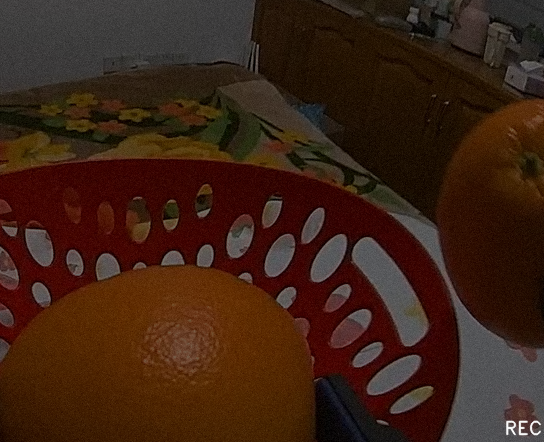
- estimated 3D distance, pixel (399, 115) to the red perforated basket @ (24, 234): 158 cm
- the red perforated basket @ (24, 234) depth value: 23 cm
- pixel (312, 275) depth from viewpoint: 35 cm
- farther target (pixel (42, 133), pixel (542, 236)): pixel (42, 133)
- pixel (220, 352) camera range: 9 cm
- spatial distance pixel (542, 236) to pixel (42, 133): 110 cm
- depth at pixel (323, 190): 26 cm
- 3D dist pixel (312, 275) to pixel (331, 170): 77 cm
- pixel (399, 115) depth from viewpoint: 163 cm
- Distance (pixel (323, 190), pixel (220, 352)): 18 cm
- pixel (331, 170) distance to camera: 110 cm
